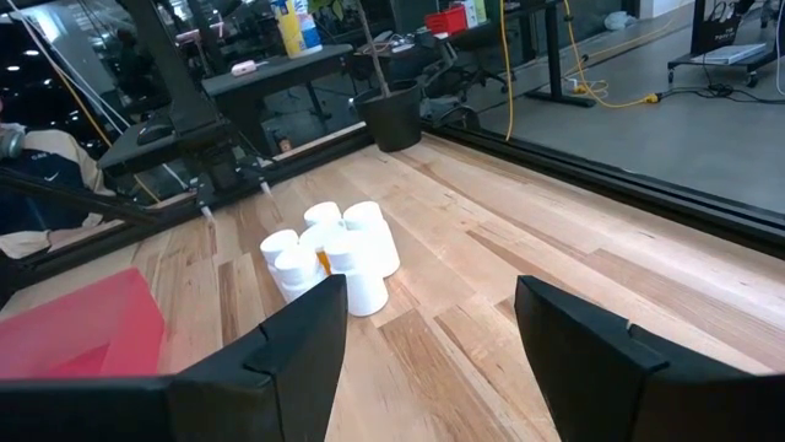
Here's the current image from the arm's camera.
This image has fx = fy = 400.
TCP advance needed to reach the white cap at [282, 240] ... 0.25 m
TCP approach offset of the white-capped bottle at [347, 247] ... 0.21 m
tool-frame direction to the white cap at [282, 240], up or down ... down
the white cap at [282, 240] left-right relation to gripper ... left
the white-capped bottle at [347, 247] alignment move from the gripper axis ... 0.05 m to the left / 0.08 m down
